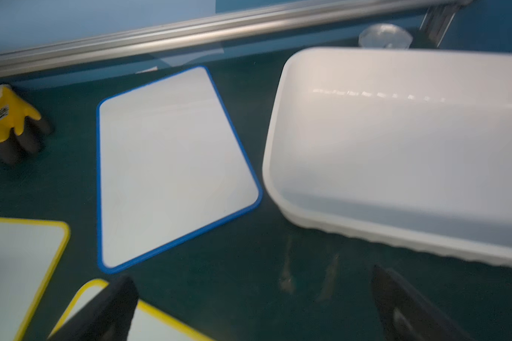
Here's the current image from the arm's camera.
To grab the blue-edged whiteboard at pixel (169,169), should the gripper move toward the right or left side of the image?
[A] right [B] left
B
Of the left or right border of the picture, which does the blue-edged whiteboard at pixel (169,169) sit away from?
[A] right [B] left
A
